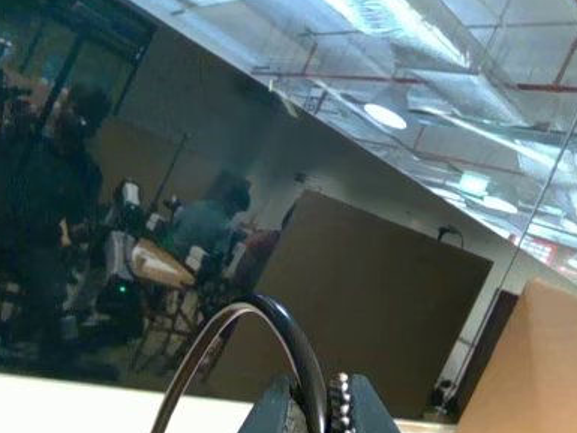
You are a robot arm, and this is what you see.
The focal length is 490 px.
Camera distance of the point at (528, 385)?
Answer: Looks like 36.7 inches.
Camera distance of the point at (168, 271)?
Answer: Looks like 25.1 inches.
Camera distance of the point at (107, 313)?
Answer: Looks like 24.0 inches.
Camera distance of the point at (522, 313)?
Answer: Looks like 38.9 inches.
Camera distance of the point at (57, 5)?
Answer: Looks like 19.9 inches.
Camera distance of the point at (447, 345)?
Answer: Looks like 39.3 inches.
